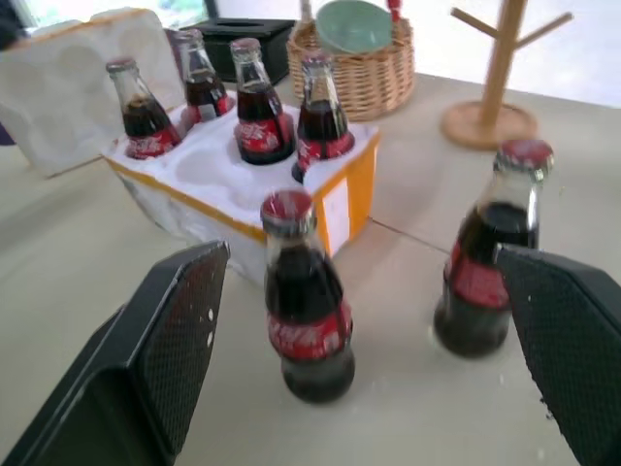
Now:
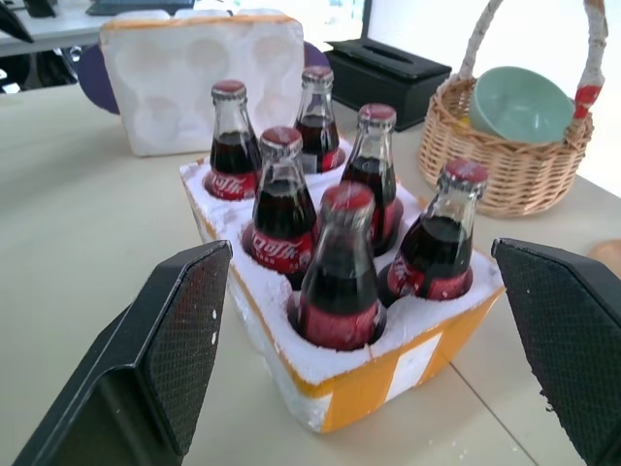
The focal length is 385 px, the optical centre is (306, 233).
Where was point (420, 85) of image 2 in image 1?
[276, 41]
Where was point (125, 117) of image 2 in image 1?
[22, 144]
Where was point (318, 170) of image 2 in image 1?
[217, 114]
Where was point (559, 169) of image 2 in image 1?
[399, 65]
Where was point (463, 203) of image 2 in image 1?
[323, 79]
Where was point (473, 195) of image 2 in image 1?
[327, 70]
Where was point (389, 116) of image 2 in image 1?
[253, 43]
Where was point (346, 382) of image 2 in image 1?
hidden
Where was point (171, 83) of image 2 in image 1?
[54, 98]
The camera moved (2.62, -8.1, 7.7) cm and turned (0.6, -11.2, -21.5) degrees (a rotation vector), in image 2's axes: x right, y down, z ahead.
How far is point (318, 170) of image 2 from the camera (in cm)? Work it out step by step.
In image 1: (217, 114)
Lens distortion: small
With the camera's turn undone = (217, 114) rotated by (-0.6, 11.2, 21.5) degrees = (340, 110)
Shift in y = 110 - 170 = -60 px
Pixels from centre = 110 - 233 = -123 px
Depth = (focal length · move down - pixels from centre · move ahead) / shift = (385 · (-8.1) - (-123) · 7.7) / (-60) = (-3118.5 - (-947.1)) / (-60) = -2171.4 / (-60) = 36.2 cm
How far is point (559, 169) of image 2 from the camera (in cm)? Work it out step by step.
In image 1: (399, 65)
Lens distortion: small
With the camera's turn undone = (399, 65) rotated by (-0.6, 11.2, 21.5) degrees = (543, 120)
Shift in y = 120 - 169 = -49 px
Pixels from centre = 120 - 233 = -113 px
Depth = (focal length · move down - pixels from centre · move ahead) / shift = (385 · (-8.1) - (-113) · 7.7) / (-49) = (-3118.5 - (-870.1)) / (-49) = -2248.4 / (-49) = 45.9 cm
